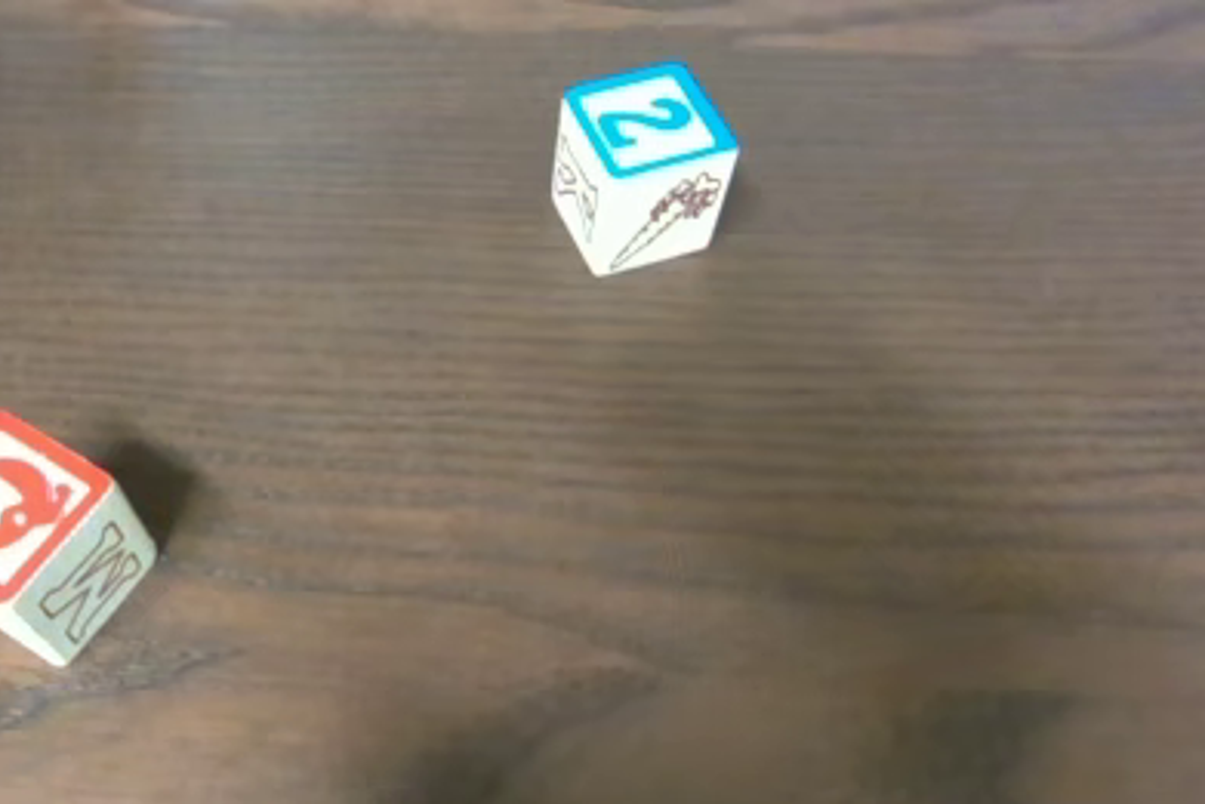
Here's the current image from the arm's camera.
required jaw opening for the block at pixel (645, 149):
4 centimeters
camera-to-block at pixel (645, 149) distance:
21 centimeters
